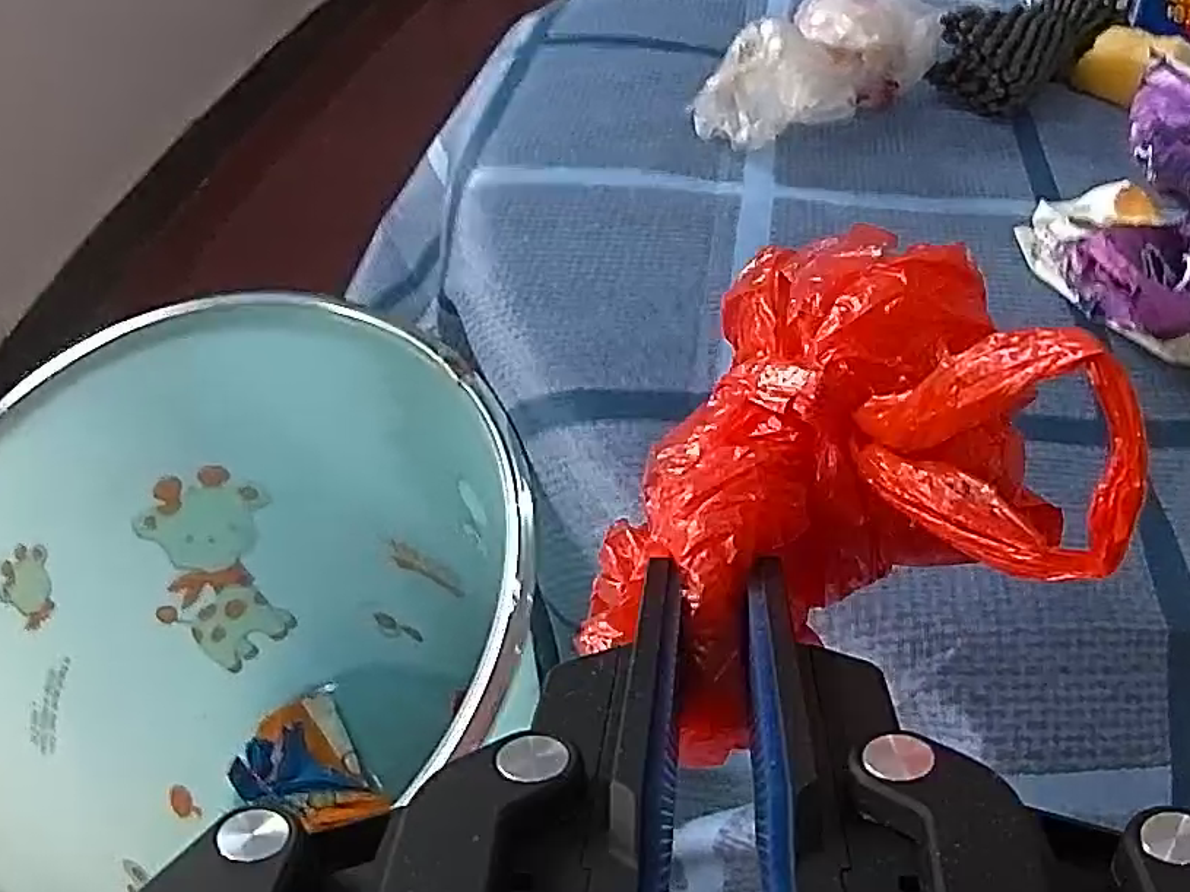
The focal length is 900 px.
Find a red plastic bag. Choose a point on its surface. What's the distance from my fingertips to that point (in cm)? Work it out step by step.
Where the fingertips would meet: at (708, 599), depth ≈ 13.1 cm
Red plastic bag: at (856, 428), depth ≈ 12.8 cm
Forward = object depth - fingertip depth = 12.8 - 13.1 = -0.3 cm
Right of the fingertips ≈ 2.1 cm
Down from the fingertips ≈ -2.6 cm
Straight-line distance = sqrt(forward^2 + right^2 + down^2) = sqrt((-0.3)^2 + 2.1^2 + (-2.6)^2) = 3.4 cm
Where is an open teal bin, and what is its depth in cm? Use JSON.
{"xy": [199, 574], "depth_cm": 34.0}
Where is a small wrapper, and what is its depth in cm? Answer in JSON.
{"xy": [308, 771], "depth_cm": 38.1}
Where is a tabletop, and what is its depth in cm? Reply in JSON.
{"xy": [1002, 676], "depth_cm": 16.6}
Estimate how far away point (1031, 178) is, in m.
0.32
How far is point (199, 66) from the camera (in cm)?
143.2
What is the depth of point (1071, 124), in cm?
35.0
